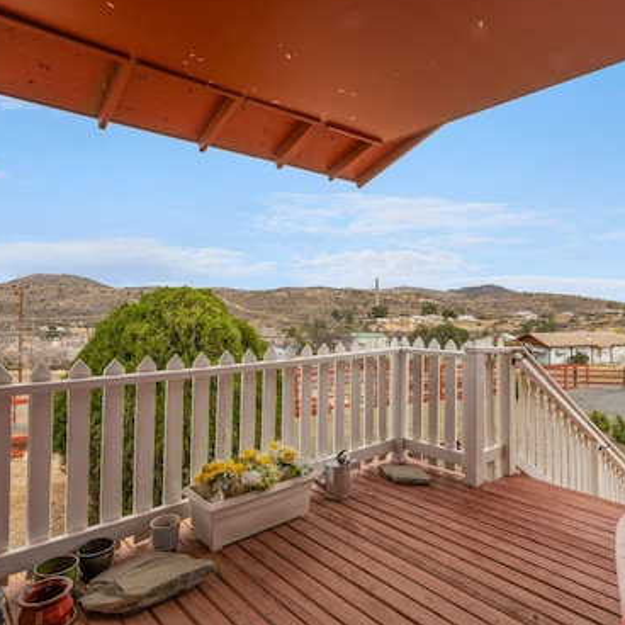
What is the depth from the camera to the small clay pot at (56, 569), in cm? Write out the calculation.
Opposite edges: (33, 570), (79, 572)
Physical size across the line of sight: about 21.6 cm
Size in pixels = sqrt((79 - 33)^2 + (572 - 570)^2) = 46 px
Focal length: about 430 px
Depth = focal length * physical size / size in pixels = 430 * 21.6 / 46 = 201.9 cm
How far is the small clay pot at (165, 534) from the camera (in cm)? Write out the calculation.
Opposite edges: (165, 513), (165, 552)
Physical size across the line of sight: about 20.7 cm
Size in pixels = 552 - 513 = 39 px
Depth = focal length * physical size / size in pixels = 430 * 20.7 / 39 = 228.2 cm
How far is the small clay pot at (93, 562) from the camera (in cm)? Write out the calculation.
Opposite edges: (89, 539), (88, 582)
Physical size across the line of sight: about 20.7 cm
Size in pixels = sqrt((89 - 88)^2 + (582 - 539)^2) = 43 px
Depth = focal length * physical size / size in pixels = 430 * 20.7 / 43 = 207.0 cm
